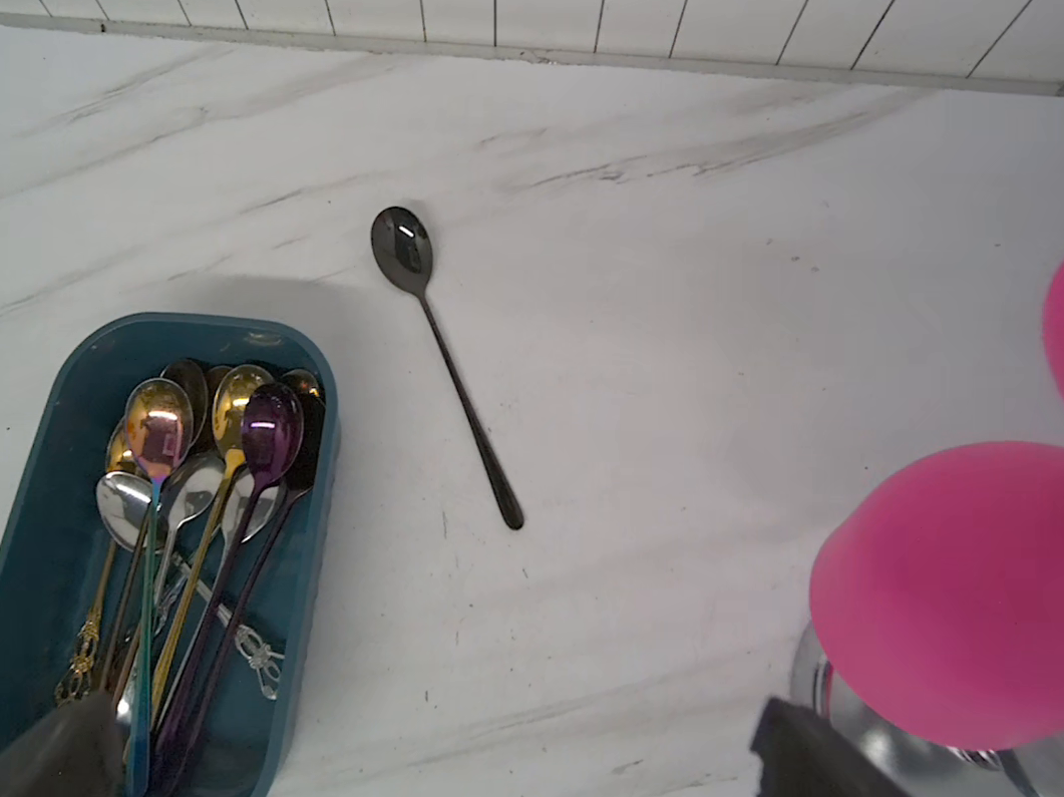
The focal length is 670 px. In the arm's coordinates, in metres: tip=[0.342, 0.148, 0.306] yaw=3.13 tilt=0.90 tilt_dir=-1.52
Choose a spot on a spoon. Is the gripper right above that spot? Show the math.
Spoon: pixel (402, 243)
Spot straight below the gripper: (478, 707)
Offset right in the image ≈ -0.043 m
Offset up in the image ≈ 0.256 m
Image right, in the arm's axes = (cos(yaw), sin(yaw)) = (cos(3.13), sin(3.13)) = (-1.000, 0.012)
Image up, in the arm's axes = (-sin(yaw), cos(yaw)) = (-0.012, -1.000)
Move = offset right × image right + offset up × image up = -0.043 × (-1.000, 0.012) + 0.256 × (-0.012, -1.000) = (0.040, -0.257) m
New position = tip + move = (0.342, 0.148) + (0.040, -0.257) = (0.382, -0.109) m
Distance to move = √(0.040² + (-0.257)²) = 0.260 m
Lined up (within 0.02 m)? 0.260 ≥ 0.02, so no
